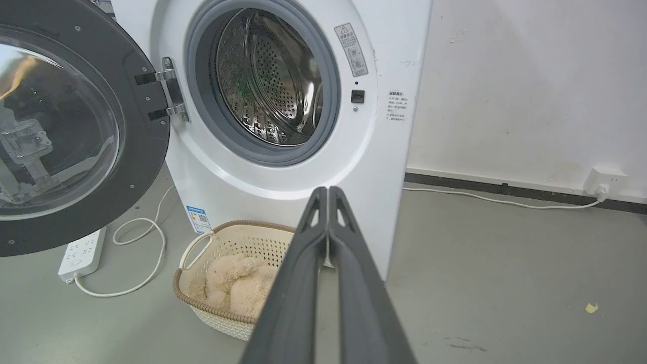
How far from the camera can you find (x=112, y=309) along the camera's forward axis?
0.614 m

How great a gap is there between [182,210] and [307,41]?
2.708 feet

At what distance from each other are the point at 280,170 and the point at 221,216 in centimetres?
26.7

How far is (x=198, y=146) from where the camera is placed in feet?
2.029

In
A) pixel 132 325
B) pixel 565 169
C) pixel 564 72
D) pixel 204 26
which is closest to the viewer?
pixel 204 26

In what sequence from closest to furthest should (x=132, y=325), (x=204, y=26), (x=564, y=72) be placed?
(x=204, y=26) < (x=132, y=325) < (x=564, y=72)

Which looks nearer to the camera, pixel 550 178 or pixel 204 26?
pixel 204 26

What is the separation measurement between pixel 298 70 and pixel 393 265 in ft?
2.196

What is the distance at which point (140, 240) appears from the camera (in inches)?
32.34

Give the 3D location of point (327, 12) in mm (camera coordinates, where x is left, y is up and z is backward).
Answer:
(-12, 257, -376)

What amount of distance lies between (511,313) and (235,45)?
931 millimetres

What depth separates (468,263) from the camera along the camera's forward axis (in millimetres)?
705

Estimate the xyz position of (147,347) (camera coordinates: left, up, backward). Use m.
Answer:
(0.386, -0.378, -0.536)

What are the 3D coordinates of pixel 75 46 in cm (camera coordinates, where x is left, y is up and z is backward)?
(40.5, 22.1, -38.9)

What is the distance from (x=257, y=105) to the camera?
0.754 m

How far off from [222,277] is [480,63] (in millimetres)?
953

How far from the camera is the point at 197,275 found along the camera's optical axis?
1.855 ft

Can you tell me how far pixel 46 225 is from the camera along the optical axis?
43.0cm

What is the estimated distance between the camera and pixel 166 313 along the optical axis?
0.601 metres

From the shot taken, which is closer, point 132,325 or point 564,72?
point 132,325

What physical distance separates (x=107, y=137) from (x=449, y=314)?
80.6 cm

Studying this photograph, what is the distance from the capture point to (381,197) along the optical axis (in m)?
0.496

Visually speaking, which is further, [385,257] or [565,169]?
[565,169]
